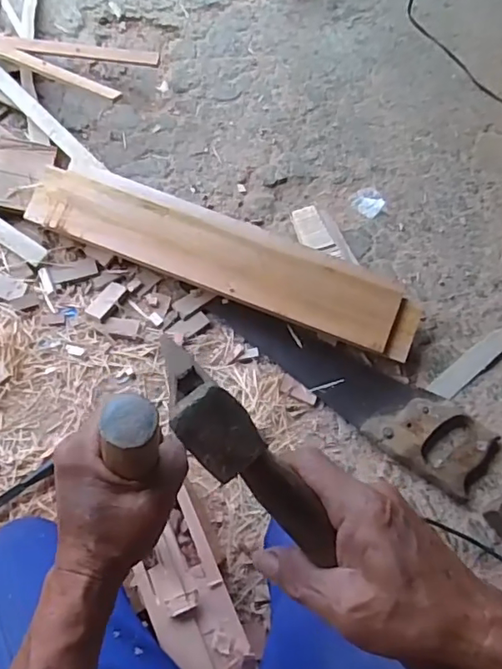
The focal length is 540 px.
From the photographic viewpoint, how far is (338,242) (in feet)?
2.901

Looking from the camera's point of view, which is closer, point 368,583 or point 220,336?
point 368,583

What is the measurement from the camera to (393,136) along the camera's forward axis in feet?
3.344

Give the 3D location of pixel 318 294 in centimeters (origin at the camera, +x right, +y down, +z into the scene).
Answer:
(10.0, -5.9, 79.9)

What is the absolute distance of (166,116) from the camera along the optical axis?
101.0cm

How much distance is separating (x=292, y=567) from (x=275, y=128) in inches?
34.29

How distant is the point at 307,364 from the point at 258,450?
55.6 cm

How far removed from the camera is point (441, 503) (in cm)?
75.3

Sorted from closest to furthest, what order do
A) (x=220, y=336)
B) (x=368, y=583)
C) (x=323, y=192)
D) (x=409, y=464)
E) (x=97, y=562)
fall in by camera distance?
(x=368, y=583) < (x=97, y=562) < (x=409, y=464) < (x=220, y=336) < (x=323, y=192)

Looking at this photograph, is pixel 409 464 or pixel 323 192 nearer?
pixel 409 464

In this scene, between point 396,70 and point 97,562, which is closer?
point 97,562

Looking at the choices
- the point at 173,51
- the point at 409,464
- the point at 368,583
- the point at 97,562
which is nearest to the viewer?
the point at 368,583

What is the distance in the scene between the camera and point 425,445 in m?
0.764

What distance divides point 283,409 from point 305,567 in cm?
48.1

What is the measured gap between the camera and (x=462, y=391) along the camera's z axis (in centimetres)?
81.6

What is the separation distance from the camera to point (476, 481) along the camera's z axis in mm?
759

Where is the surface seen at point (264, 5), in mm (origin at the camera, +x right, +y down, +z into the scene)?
(29, -698, 1140)

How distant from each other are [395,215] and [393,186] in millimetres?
62

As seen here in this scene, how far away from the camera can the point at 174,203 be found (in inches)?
32.59

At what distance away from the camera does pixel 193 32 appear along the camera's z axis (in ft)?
3.593

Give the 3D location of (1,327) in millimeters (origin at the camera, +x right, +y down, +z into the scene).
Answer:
(-362, -10, 779)

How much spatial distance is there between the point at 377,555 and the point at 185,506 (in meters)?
0.311

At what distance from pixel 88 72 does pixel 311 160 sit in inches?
18.28
